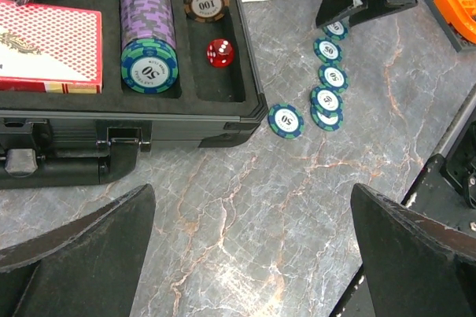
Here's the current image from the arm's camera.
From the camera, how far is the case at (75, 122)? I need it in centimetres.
21

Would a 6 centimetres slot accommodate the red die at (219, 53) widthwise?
yep

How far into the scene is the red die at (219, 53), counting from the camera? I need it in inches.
11

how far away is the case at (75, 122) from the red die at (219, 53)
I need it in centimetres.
13

